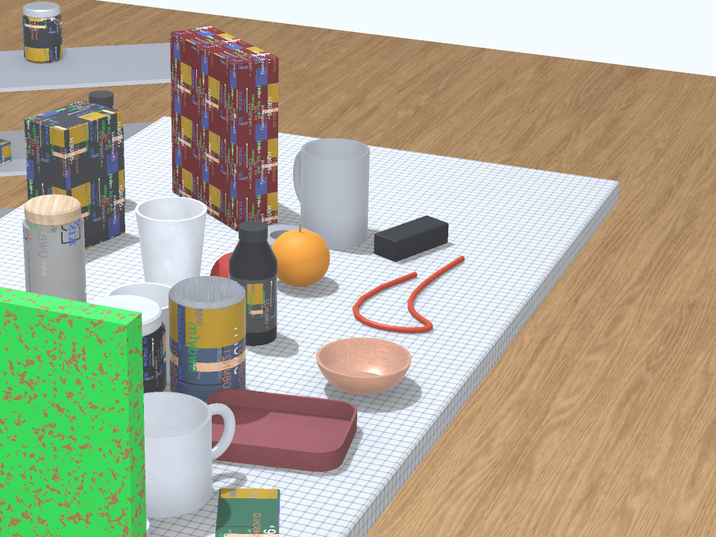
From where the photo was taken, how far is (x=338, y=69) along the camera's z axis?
6268mm

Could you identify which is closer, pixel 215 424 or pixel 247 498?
pixel 247 498

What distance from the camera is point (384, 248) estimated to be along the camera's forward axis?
2.208 metres

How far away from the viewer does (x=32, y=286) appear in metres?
1.955

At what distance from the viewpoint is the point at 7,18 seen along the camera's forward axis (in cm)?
677.0

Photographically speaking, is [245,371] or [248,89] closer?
[245,371]

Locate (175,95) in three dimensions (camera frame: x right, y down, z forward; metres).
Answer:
(-0.224, -0.212, 2.343)

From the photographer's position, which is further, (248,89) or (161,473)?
(248,89)

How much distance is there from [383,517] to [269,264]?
5.489 ft

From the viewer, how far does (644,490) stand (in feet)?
12.052

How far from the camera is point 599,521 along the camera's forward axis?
355.8cm

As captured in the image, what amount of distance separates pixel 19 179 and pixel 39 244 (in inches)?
131.95

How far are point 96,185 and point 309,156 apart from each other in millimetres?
248

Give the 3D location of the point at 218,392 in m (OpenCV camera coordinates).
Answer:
(-0.134, 0.119, 1.833)

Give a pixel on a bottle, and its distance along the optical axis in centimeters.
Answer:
(256, 281), 195.3 centimeters

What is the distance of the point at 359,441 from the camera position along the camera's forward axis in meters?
1.788

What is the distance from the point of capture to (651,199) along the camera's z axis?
5185 millimetres

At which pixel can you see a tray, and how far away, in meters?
[285, 429], 1.799 meters

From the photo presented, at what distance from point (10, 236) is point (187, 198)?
0.292 meters
